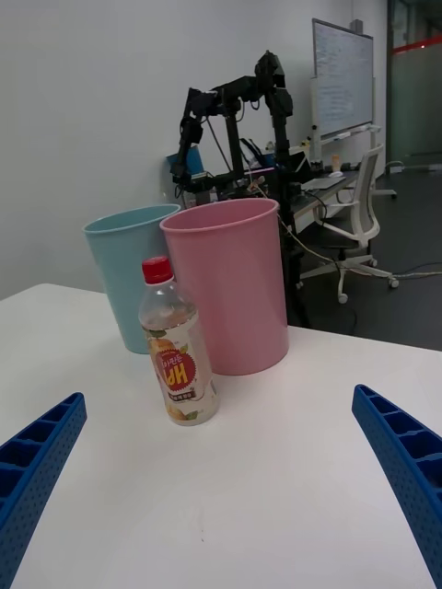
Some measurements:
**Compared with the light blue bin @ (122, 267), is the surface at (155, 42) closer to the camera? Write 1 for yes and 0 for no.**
0

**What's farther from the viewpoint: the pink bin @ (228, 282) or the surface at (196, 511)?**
the pink bin @ (228, 282)

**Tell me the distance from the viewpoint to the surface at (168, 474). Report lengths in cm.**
38 cm

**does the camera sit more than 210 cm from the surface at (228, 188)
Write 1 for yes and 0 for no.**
0

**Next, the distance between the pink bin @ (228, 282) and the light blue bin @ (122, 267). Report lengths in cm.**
19 cm

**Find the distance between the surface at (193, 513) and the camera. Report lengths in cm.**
34 cm

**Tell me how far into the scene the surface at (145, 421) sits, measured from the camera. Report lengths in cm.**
47 cm

